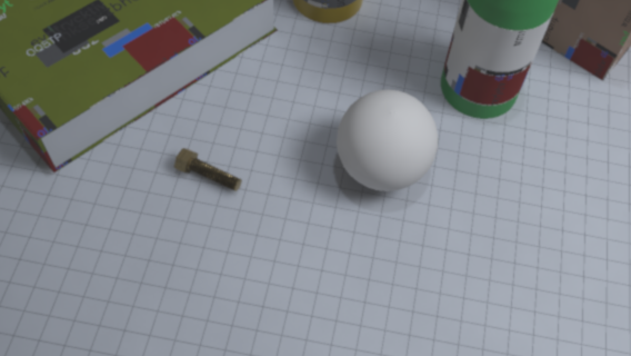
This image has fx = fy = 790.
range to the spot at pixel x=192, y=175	46.0 cm
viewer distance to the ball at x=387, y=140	41.3 cm
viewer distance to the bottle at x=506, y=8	39.7 cm
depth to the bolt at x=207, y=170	45.0 cm
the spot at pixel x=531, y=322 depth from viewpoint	42.1 cm
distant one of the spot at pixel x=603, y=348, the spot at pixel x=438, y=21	The spot at pixel x=438, y=21
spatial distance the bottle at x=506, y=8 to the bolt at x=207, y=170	18.7 cm
